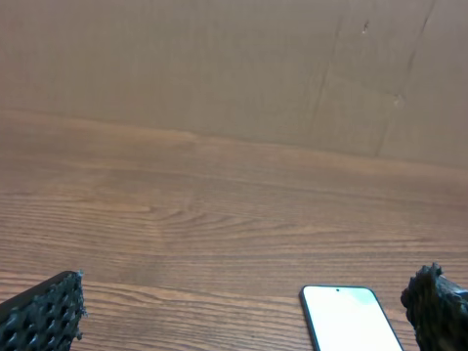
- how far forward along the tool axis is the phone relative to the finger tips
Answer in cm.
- ~12.3 cm.
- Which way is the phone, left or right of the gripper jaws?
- Right.
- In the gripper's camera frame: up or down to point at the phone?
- Down.
